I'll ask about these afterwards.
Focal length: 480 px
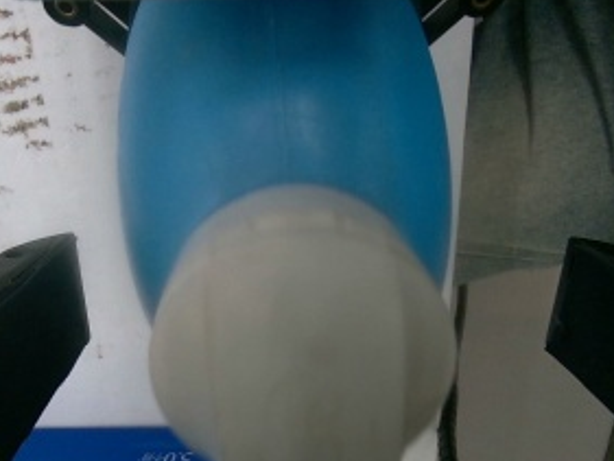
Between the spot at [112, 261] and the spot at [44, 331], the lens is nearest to the spot at [44, 331].
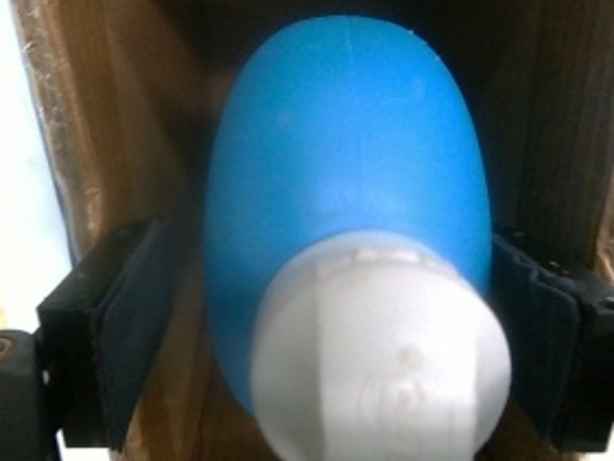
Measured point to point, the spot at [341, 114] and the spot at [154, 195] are 2 inches apart.
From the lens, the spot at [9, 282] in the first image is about 3 inches away.
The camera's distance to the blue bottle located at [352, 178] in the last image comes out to 3 inches.
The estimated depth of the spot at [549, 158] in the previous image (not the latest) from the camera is 14 inches.
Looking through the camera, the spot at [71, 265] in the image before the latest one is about 3 inches away.
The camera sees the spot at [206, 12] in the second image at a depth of 9 inches.
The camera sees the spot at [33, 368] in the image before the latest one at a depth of 3 inches.
